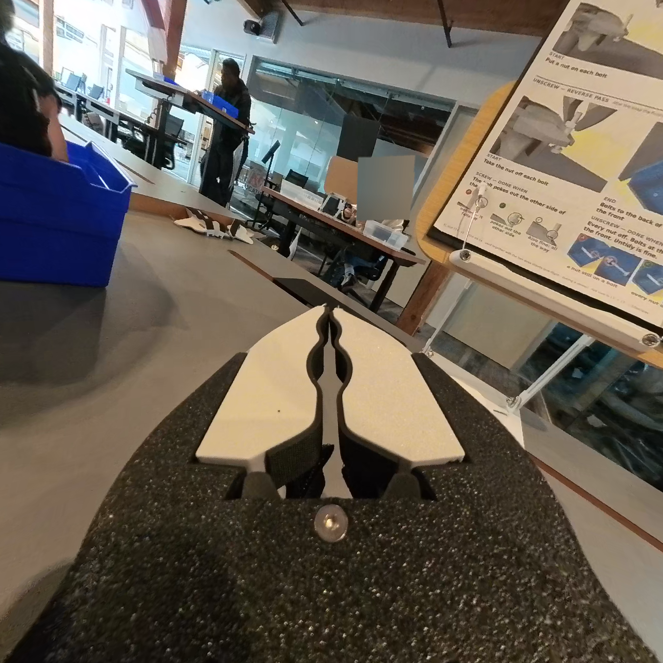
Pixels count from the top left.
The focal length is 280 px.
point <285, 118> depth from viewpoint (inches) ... 182
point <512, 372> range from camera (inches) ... 133
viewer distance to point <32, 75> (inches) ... 8
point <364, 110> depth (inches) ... 158
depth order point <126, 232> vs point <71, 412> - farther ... point <126, 232>
